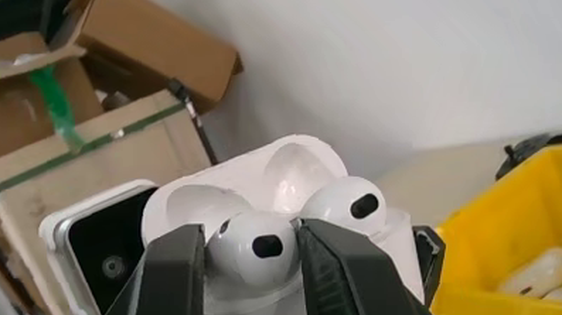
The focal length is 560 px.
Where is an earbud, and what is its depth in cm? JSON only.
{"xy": [251, 249], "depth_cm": 9.8}
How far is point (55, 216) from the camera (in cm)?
17.9
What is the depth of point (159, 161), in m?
1.103
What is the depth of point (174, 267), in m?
0.078
